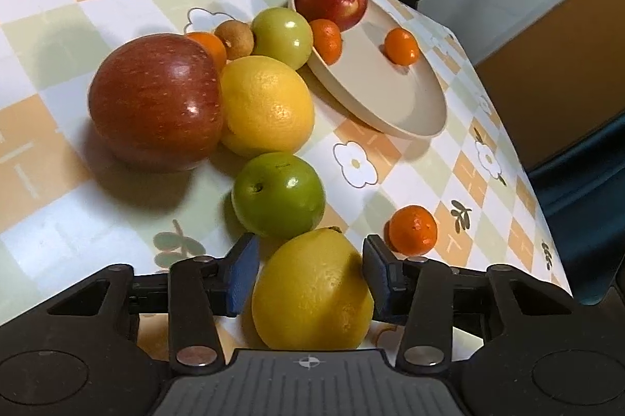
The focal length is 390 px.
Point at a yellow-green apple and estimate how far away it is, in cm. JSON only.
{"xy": [281, 38], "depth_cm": 24.7}
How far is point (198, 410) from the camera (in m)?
0.047
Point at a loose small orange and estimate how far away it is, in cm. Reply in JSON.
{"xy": [414, 228], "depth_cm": 24.9}
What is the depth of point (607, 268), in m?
0.566
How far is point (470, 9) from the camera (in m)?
1.334
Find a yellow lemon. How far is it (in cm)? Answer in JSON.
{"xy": [312, 292], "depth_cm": 13.3}
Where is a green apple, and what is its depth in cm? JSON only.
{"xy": [278, 194], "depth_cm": 17.3}
